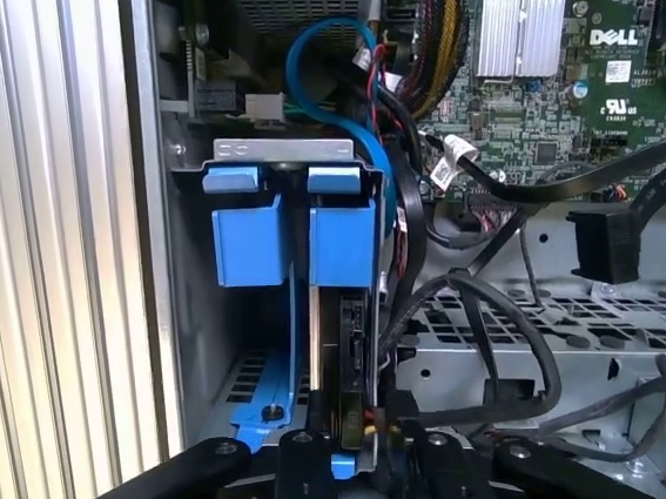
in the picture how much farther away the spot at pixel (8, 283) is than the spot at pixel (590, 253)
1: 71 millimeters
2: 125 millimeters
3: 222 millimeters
3
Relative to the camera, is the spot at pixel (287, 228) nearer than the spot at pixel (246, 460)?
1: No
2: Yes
1
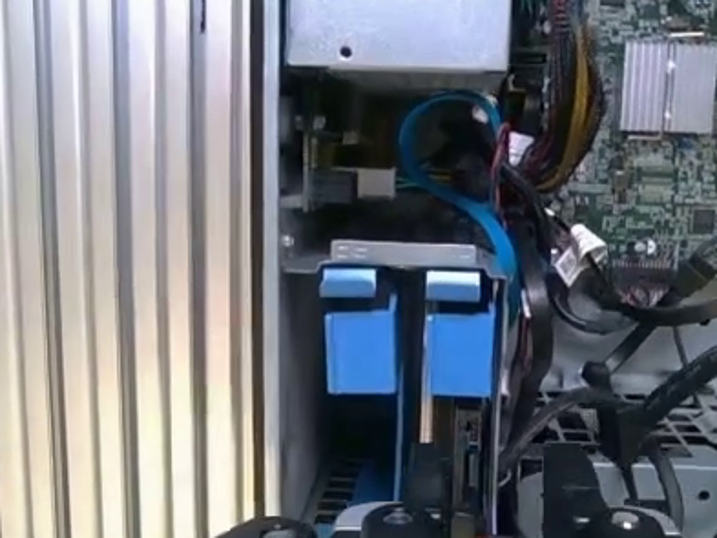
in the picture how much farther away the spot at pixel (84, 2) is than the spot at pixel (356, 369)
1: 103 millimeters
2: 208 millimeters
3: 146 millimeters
3
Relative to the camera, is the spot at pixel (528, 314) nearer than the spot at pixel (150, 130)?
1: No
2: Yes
2
